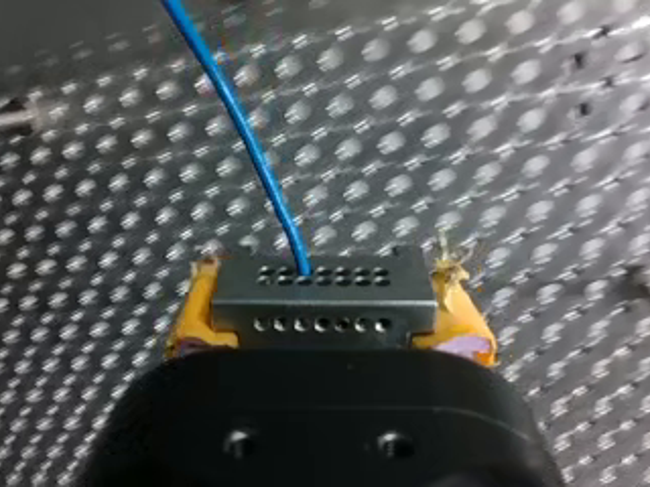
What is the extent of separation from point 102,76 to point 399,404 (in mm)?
268

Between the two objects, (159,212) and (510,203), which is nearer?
(510,203)

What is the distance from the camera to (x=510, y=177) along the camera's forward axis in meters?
0.273

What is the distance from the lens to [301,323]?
0.120 meters

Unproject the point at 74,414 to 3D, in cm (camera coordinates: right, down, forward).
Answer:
(-15.4, 10.5, 37.2)

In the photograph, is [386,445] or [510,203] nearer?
[386,445]

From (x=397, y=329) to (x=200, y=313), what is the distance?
0.040 meters

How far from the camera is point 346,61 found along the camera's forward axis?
27.1cm

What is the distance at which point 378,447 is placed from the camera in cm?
7.3

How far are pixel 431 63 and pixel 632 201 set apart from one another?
0.106 m

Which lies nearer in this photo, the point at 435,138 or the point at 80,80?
the point at 435,138

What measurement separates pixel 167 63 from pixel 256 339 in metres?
0.205

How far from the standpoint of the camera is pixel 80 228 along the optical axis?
1.075 ft

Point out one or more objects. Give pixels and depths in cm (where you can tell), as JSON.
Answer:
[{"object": "connector", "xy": [319, 303], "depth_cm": 11.7}, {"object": "blue cable", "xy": [242, 132]}]

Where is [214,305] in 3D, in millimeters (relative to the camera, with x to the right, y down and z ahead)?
(-22, 12, 119)

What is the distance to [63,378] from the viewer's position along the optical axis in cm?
36.4

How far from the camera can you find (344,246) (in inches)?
11.80

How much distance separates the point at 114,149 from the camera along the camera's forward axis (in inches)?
12.15
